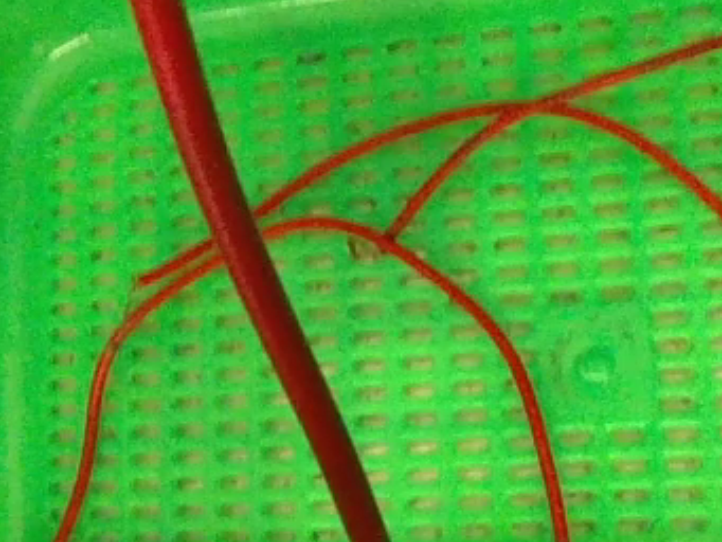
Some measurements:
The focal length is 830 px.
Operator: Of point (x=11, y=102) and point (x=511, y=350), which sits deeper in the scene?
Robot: Point (x=11, y=102)
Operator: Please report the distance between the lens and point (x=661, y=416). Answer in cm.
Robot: 18.0 cm
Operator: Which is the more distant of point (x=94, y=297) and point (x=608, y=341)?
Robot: Point (x=94, y=297)
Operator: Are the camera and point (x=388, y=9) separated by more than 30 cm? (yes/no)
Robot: No
